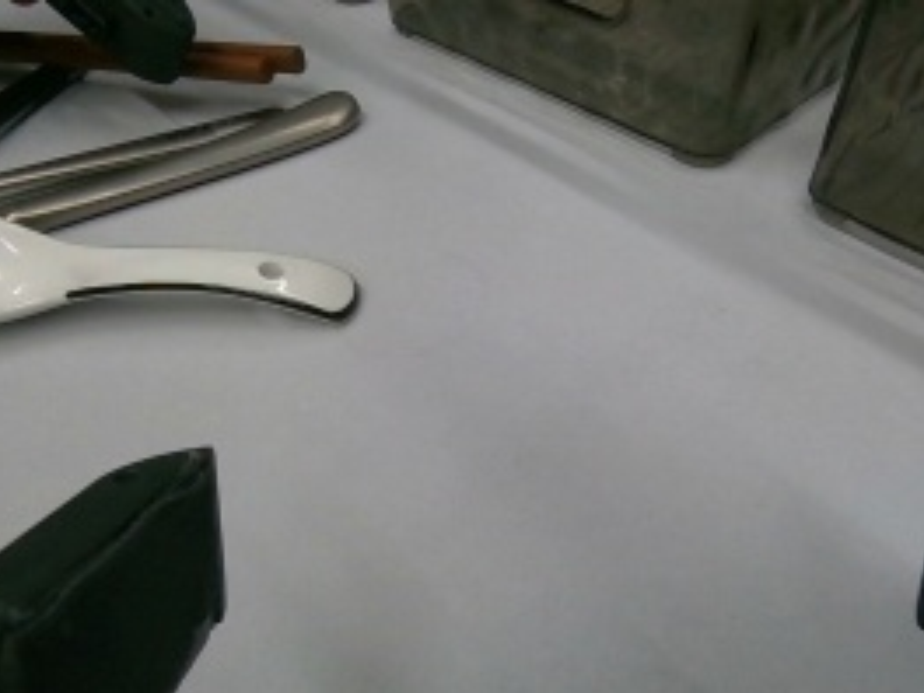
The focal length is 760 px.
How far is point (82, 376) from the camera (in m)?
0.180
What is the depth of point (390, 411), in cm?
16.8
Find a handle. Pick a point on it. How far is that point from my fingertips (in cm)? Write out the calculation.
Where the fingertips would meet: pixel (552, 479), depth ≈ 11.2 cm
Handle: pixel (299, 285), depth ≈ 18.2 cm
Forward = object depth − fingertip depth = 18.2 − 11.2 = 7.0 cm
Right of the fingertips ≈ -5.5 cm
Down from the fingertips ≈ -4.1 cm
Distance = √(forward² + right² + down²) = √(7.0² + (-5.5)² + (-4.1)²) = 9.8 cm
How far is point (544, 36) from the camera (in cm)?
23.0
